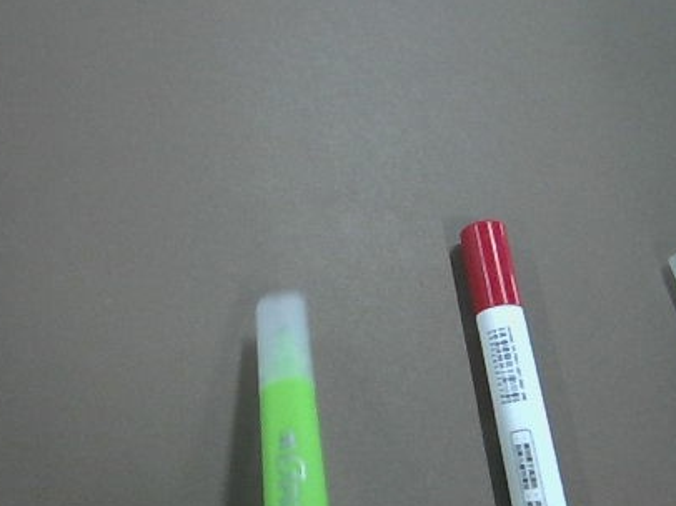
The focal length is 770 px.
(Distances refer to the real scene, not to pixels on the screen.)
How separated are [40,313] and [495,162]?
0.557 feet

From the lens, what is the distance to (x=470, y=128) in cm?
29.8

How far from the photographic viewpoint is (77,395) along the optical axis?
0.744ft

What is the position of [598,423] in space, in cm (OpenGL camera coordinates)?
(8.4, -5.5, -25.5)

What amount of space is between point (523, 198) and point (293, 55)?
3.98 inches

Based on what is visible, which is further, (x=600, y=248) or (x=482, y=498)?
(x=600, y=248)

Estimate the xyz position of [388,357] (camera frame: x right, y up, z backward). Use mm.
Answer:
(16, -34, -251)

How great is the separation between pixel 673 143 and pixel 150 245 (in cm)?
20.4

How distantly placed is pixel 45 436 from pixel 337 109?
0.508 feet

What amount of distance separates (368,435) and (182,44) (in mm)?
160

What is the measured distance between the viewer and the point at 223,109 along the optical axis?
0.282m

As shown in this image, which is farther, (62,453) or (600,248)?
(600,248)

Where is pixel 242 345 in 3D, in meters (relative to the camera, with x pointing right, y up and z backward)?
(-0.030, -0.029, -0.243)

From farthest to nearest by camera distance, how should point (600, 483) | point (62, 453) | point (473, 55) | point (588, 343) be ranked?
point (473, 55), point (588, 343), point (600, 483), point (62, 453)

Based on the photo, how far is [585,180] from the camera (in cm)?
29.7

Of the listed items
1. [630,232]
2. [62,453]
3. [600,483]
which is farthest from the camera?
[630,232]

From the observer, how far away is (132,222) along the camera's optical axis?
255mm

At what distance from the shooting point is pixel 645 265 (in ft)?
0.937

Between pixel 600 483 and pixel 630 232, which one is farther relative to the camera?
pixel 630 232

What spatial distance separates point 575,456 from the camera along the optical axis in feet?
0.817

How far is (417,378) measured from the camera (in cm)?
25.0

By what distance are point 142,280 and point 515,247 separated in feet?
0.427

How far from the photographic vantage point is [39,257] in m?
0.244
